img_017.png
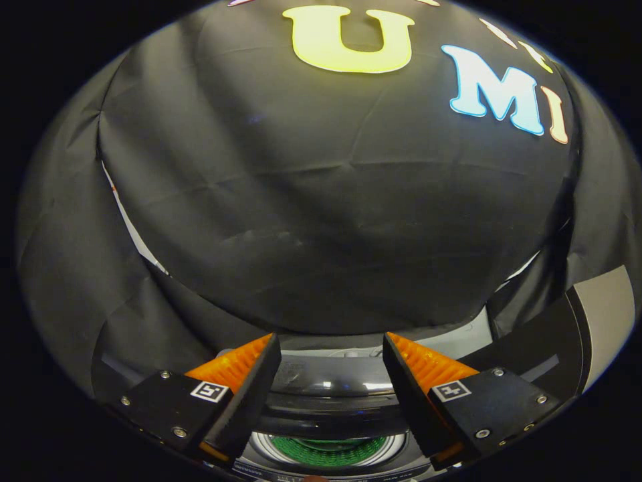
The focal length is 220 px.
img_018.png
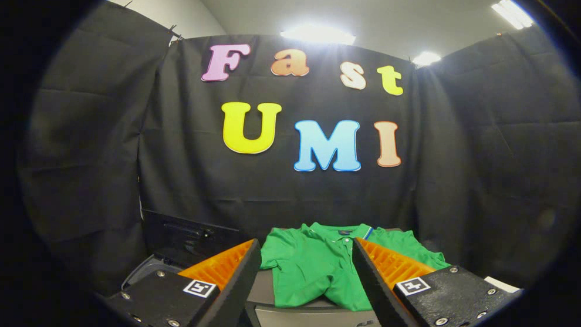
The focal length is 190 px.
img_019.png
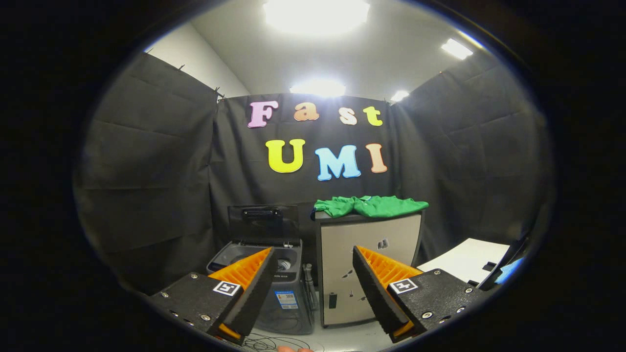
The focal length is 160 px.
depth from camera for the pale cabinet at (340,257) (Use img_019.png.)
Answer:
47.7 centimeters
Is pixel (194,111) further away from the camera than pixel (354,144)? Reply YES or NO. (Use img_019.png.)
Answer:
NO
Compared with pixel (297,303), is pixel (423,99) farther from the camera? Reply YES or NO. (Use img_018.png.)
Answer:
YES
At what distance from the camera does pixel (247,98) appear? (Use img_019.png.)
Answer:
118.9 centimeters
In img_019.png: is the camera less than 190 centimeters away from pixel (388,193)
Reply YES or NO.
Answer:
YES
